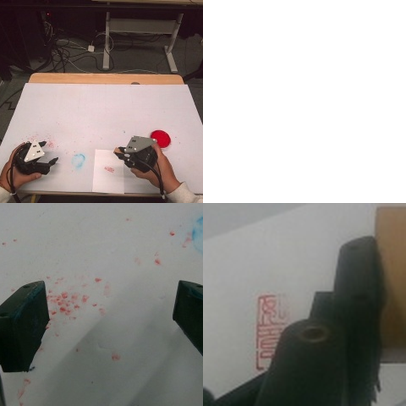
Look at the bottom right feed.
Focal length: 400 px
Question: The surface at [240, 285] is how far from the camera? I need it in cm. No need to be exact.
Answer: 18 centimetres

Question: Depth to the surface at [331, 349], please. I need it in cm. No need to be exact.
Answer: 7 centimetres

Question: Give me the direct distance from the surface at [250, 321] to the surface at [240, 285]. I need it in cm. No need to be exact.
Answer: 2 centimetres

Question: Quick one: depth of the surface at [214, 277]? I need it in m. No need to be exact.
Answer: 0.18 metres

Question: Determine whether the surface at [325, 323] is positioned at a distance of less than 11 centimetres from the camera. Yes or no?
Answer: Yes

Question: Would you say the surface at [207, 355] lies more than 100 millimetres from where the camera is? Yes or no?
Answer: Yes

